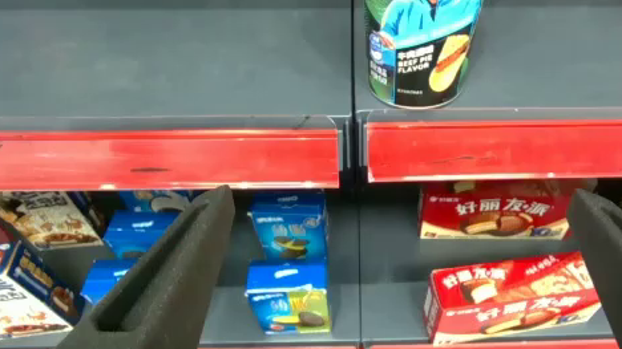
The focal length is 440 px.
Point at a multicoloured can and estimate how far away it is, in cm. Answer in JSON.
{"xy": [423, 8], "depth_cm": 25.2}
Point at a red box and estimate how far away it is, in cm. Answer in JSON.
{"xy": [503, 299], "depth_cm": 56.6}
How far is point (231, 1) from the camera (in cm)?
36.1
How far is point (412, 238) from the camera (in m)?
0.737
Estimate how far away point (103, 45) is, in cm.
32.6
